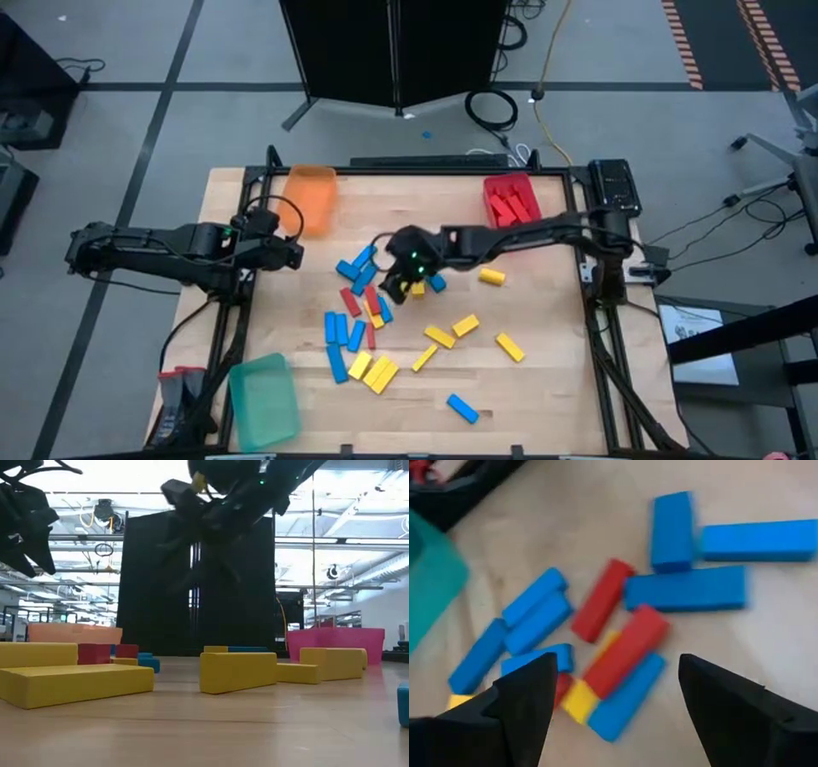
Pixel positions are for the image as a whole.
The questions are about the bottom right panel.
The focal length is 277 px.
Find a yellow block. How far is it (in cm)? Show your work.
Position in the image: (580, 700)
Opposite edges: (567, 692), (593, 709)
Size in the image = √((593 − 567)² + (709 − 692)²) = 31 px
True size ≈ 2.6 cm
Distance = focal length × true size ÷ size in the image = 277 × 2.6 ÷ 31 = 23.2 cm
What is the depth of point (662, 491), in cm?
25.6
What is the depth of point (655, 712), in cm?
20.4
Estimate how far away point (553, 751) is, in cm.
23.2
